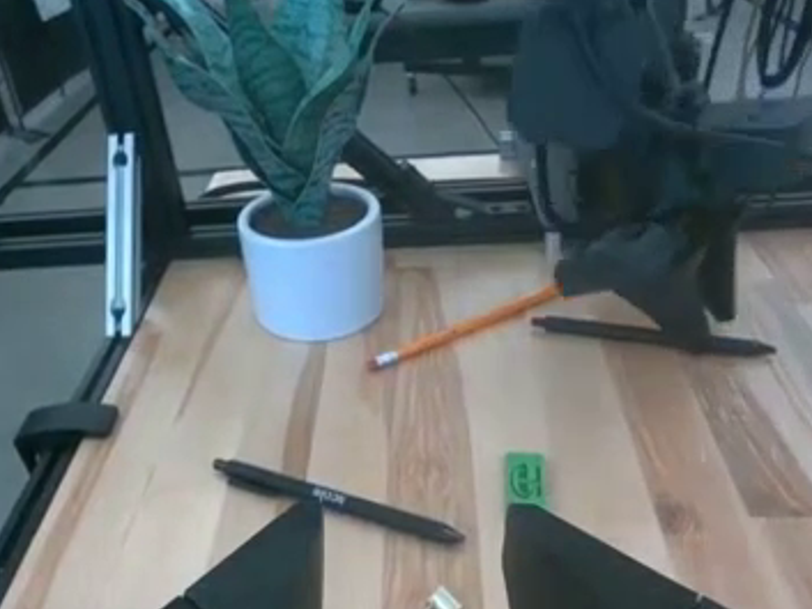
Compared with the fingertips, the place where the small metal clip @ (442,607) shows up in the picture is lower.
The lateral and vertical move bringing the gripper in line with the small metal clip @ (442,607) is 0.03 m right and 0.15 m down.
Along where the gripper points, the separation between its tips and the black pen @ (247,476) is 0.27 m.
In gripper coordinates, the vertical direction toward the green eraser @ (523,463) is down.
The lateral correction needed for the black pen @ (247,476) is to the left.
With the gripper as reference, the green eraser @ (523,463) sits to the right.
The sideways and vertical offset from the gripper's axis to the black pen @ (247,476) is 0.06 m left and 0.12 m down.
